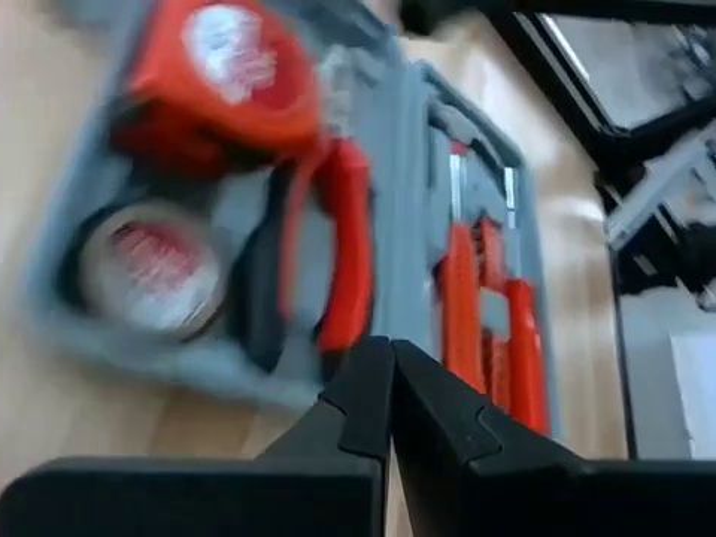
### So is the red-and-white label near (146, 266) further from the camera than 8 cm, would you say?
Yes

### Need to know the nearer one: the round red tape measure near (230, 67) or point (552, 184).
The round red tape measure near (230, 67)

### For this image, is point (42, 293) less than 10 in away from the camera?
Yes

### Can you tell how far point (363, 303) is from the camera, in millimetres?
184 mm

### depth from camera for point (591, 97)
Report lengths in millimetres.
513 mm

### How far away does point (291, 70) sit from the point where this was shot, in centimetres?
16.8 cm

